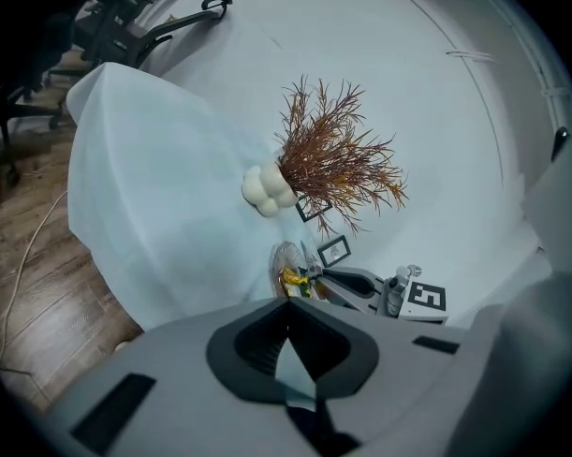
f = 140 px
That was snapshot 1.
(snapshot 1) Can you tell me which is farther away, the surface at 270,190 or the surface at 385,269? Between the surface at 270,190 and the surface at 385,269, the greater distance from the camera belongs to the surface at 385,269.
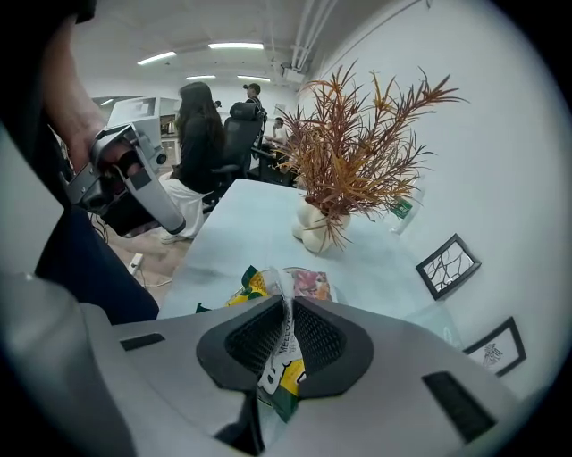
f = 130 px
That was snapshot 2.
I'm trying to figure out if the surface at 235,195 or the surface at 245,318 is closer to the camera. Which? Between the surface at 235,195 and the surface at 245,318, the one more in the foreground is the surface at 245,318.
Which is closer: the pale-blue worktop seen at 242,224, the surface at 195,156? In this photo, of the pale-blue worktop seen at 242,224 and the surface at 195,156, the one closer to the camera is the pale-blue worktop seen at 242,224.
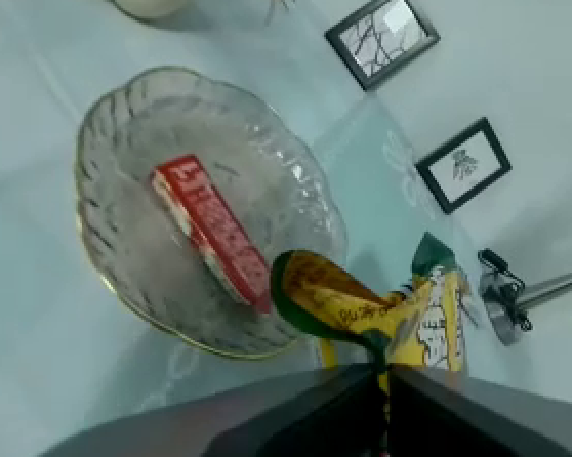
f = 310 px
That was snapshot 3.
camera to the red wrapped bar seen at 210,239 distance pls From the lens, the red wrapped bar seen at 210,239 is about 15 centimetres away.
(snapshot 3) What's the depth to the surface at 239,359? From where the picture was taken, the surface at 239,359 is about 15 centimetres away.
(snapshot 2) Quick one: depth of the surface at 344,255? The estimated depth of the surface at 344,255 from the camera is 27 centimetres.
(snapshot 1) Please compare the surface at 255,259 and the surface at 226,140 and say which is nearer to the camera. When the surface at 255,259 and the surface at 226,140 are compared by distance to the camera, the closer is the surface at 255,259.
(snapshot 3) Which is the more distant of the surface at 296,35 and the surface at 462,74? Checking the surface at 296,35 against the surface at 462,74, the farther from the camera turns out to be the surface at 462,74.
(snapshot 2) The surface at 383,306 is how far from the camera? The camera is separated from the surface at 383,306 by 19 centimetres.
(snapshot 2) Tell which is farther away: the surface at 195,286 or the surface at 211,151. Of the surface at 195,286 and the surface at 211,151, the one with the larger depth is the surface at 211,151.
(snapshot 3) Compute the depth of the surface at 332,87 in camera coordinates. The estimated depth of the surface at 332,87 from the camera is 37 centimetres.
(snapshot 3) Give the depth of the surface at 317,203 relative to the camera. The camera is separated from the surface at 317,203 by 22 centimetres.
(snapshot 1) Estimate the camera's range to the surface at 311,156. From the lens, the surface at 311,156 is about 18 centimetres away.
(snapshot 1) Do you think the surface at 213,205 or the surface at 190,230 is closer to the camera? Out of the surface at 213,205 and the surface at 190,230, closest to the camera is the surface at 190,230.
